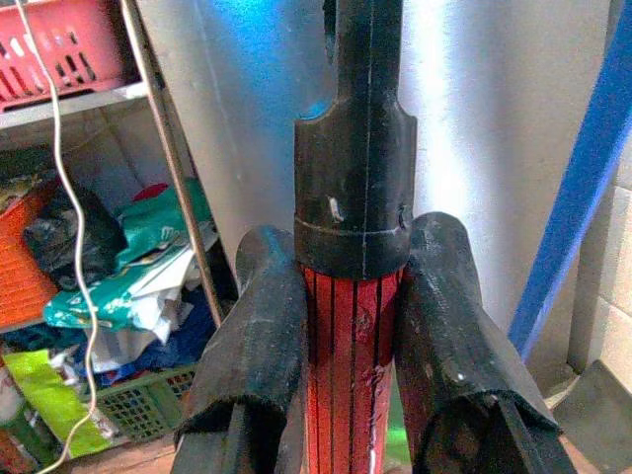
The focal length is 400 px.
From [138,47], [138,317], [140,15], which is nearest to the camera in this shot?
[140,15]

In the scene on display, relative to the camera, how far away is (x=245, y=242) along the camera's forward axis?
100mm

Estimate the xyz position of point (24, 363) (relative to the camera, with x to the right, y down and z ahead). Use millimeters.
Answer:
(-603, 266, 823)

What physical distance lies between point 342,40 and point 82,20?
69.8 centimetres

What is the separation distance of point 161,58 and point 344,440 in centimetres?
45.3

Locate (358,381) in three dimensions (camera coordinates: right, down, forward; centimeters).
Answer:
(0.9, 3.2, 8.7)

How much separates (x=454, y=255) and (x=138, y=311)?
2.412 feet

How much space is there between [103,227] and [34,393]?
0.397 m

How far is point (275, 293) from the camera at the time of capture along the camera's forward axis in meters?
0.071

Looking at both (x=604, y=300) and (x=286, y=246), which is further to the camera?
(x=604, y=300)

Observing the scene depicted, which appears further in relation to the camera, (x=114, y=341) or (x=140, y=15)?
(x=114, y=341)

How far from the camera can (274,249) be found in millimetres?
87

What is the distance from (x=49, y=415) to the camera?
873mm

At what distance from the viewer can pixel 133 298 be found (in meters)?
0.723

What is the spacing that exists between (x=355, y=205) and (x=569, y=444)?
1.009 meters

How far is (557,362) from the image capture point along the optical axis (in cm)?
81.7

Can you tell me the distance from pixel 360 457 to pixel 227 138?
435mm

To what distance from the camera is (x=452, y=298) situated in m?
0.068

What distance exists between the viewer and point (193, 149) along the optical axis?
0.481 metres

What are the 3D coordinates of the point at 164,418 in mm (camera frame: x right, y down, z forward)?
(-354, 426, 927)

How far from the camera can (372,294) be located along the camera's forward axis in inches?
2.93

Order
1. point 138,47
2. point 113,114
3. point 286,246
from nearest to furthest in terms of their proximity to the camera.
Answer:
1. point 286,246
2. point 138,47
3. point 113,114
